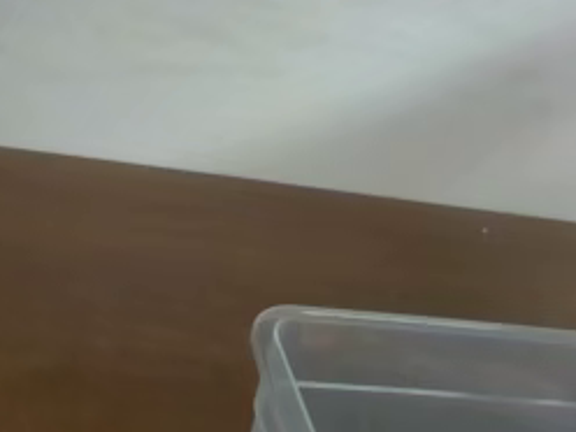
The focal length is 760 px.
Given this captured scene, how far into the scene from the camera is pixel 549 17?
2.166ft

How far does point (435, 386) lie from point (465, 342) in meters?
0.022

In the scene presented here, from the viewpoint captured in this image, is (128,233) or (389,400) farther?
(128,233)

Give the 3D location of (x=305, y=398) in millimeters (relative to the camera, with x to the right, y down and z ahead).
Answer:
(6, 71, 296)

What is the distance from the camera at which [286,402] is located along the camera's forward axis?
238mm

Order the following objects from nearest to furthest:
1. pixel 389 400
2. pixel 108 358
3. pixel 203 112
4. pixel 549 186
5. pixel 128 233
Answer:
pixel 389 400
pixel 108 358
pixel 128 233
pixel 203 112
pixel 549 186

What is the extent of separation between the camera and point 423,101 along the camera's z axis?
66.5 cm

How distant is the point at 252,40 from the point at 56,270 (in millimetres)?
258

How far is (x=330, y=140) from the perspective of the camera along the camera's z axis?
660 millimetres

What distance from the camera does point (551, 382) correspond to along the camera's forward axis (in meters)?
0.327

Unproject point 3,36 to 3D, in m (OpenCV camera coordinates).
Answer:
(-0.215, -0.138, 0.551)

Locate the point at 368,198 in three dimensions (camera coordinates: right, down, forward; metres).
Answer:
(0.065, -0.014, 0.681)

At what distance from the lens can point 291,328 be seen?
10.95 inches

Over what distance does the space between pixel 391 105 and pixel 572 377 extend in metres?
0.367

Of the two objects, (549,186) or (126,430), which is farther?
(549,186)

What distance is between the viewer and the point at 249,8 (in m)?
0.592

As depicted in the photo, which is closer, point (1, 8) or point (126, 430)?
point (126, 430)

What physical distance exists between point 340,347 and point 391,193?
421 millimetres

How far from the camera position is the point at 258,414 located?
0.883 feet

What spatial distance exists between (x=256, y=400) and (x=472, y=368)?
94mm

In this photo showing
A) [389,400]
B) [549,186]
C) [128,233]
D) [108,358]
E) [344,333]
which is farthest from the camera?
[549,186]

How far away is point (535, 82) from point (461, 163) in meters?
0.086

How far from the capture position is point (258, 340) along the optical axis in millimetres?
267
